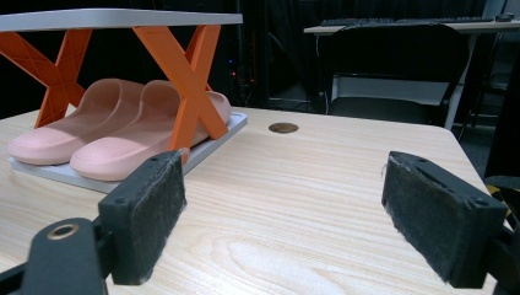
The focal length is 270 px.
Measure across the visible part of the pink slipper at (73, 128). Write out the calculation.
Real size ~ 17.5 cm
Edges: (26, 162), (138, 83)
Size in pixels = sqrt((138 - 26)**2 + (162 - 83)**2) = 137 px
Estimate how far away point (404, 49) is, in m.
0.86
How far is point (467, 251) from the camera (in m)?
0.06
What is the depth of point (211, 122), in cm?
35.3
